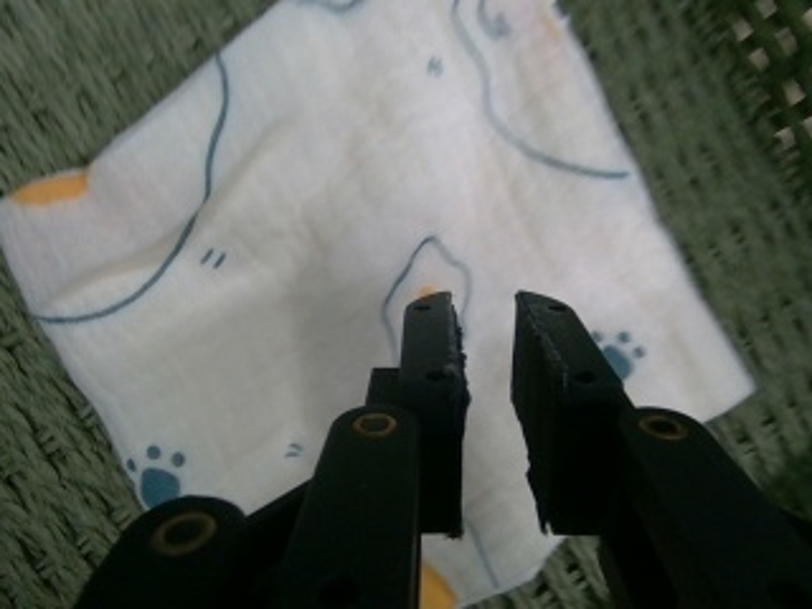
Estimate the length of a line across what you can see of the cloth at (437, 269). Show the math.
Real size ≈ 15.0 cm
Endpoints: (122, 456), (631, 156)
Size in the image = √((631 − 122)² + (456 − 156)²) = 591 px
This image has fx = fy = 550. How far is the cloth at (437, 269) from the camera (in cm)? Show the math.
Depth = focal length × real size ÷ size in the image = 550 × 15.0 ÷ 591 = 14.0 cm
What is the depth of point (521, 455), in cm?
14.6
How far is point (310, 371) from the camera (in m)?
0.136
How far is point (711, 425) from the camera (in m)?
0.165
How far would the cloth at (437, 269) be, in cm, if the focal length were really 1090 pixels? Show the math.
Depth = focal length × real size ÷ size in the image = 1090 × 15.0 ÷ 591 = 27.7 cm
